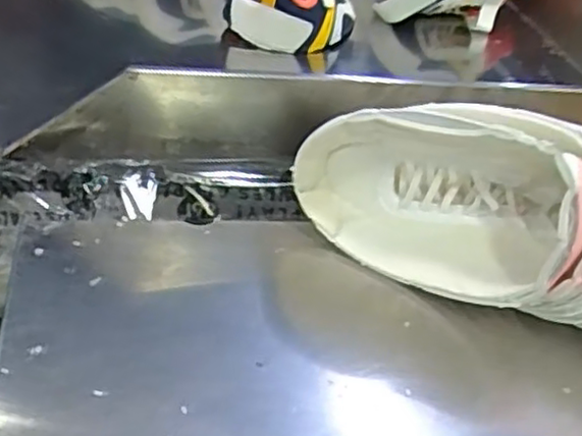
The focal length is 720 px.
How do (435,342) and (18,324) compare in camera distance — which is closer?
(18,324)

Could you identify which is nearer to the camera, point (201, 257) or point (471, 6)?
point (201, 257)

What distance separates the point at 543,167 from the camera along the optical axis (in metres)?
0.523

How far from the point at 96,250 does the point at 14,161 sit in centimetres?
11.7

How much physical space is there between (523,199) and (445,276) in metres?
0.097

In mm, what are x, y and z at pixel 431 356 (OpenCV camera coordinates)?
(112, 110, 569)

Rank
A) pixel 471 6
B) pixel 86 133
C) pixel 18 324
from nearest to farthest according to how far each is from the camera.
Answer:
pixel 18 324
pixel 86 133
pixel 471 6

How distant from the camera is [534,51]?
41.93 inches

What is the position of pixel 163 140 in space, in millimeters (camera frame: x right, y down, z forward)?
(-110, -67, 623)

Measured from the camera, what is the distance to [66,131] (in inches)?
23.96

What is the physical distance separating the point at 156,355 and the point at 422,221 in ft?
0.791

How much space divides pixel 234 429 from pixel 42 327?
0.503ft

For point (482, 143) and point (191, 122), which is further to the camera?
point (191, 122)

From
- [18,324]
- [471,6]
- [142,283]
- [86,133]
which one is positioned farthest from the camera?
[471,6]

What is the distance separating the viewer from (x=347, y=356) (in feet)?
1.948

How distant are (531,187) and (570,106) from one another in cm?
16.5

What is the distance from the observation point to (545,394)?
543mm

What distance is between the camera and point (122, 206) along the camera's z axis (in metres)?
0.617

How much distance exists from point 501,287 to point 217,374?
22.3 centimetres

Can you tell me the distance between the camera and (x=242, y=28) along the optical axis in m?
0.870

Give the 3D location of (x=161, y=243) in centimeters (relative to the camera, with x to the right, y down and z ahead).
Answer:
(-10.2, 2.1, 57.3)

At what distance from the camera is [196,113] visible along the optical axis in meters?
0.605

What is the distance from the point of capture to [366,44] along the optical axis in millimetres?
1041
